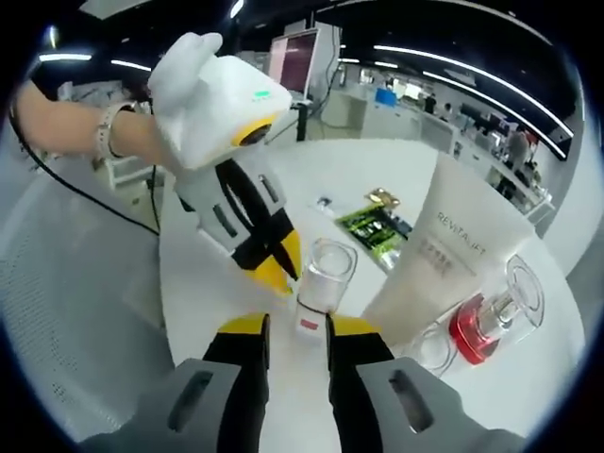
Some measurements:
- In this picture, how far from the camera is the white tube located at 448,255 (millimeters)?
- Approx. 81 mm.
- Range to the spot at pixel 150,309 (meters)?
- Approx. 0.176 m.
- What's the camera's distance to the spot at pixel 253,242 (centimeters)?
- Approx. 14.8 cm.
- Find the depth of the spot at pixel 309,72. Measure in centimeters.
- Approx. 43.6 cm.
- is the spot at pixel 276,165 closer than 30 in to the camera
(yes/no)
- Yes.
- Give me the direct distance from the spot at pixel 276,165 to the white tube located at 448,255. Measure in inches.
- Approx. 16.9 in.
